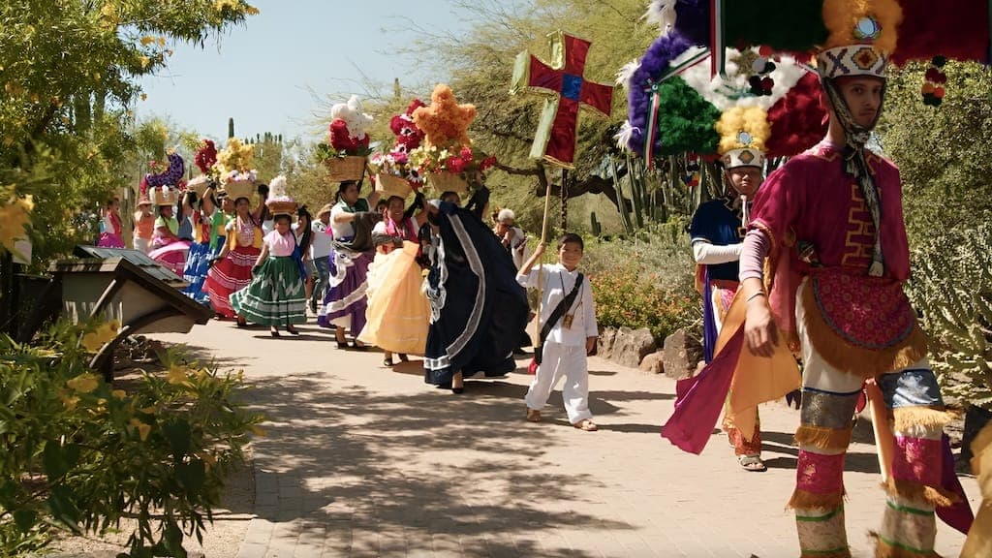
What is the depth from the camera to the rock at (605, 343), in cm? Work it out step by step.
Opposite edges: (610, 327), (602, 358)
Real span across the line of sight ≈ 38.2 cm
Span in pixels = √((610 − 602)² + (358 − 327)²) = 32 px
Focal length ≈ 1080 px
Distance from the camera = focal length × real span / span in pixels = 1080 × 38.2 / 32 = 1289.2 cm
